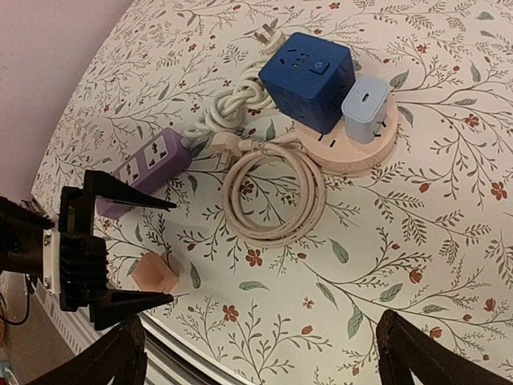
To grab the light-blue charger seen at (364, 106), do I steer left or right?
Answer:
right
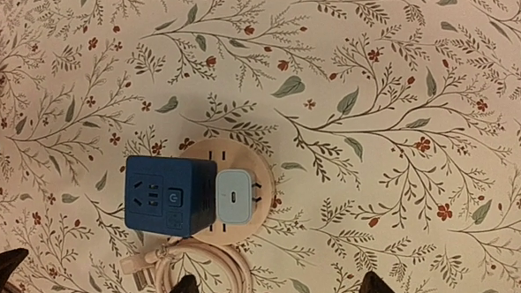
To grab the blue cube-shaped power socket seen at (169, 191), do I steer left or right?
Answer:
left
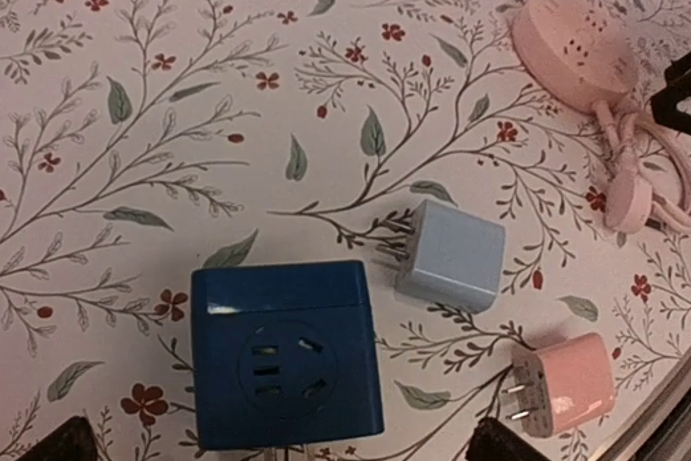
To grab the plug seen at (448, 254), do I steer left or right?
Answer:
right
